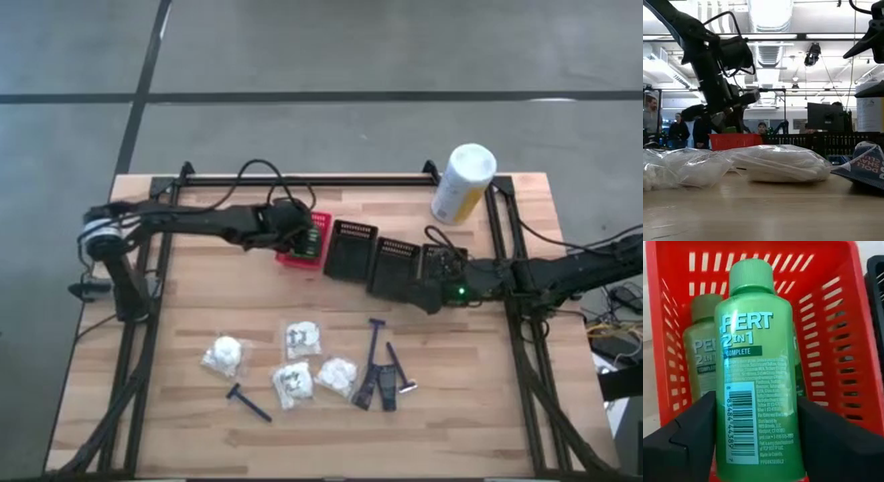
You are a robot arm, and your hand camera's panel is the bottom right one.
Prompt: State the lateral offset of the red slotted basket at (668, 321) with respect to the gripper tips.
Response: left 1.7 in

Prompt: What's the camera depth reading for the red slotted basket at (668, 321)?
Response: 4.3 in

